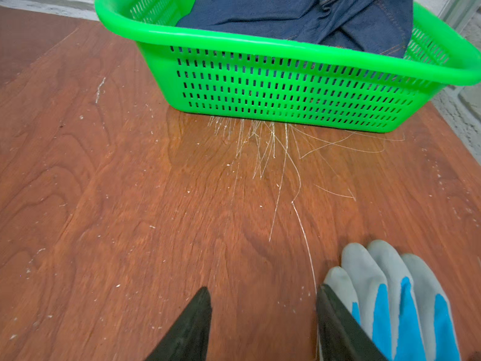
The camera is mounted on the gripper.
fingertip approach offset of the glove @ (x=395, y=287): 3.5 centimeters.
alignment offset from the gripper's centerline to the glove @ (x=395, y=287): 8.7 centimeters right and 3.6 centimeters down.
